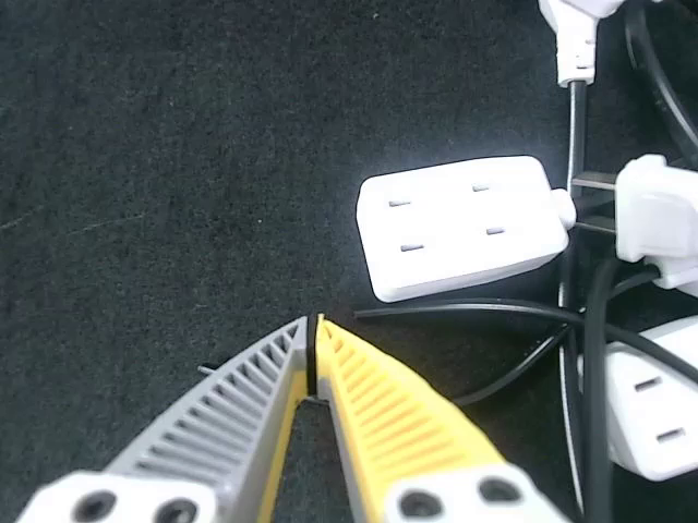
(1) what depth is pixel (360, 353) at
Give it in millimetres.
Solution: Roughly 115 millimetres from the viewpoint.
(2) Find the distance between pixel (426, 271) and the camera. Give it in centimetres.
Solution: Close to 12.3 centimetres.
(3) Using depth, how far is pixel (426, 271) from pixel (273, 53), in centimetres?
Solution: Approximately 8.7 centimetres.
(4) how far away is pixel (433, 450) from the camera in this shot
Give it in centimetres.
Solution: I'd estimate 8.4 centimetres.
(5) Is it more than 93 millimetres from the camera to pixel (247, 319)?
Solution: yes
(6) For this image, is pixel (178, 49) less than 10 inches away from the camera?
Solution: yes
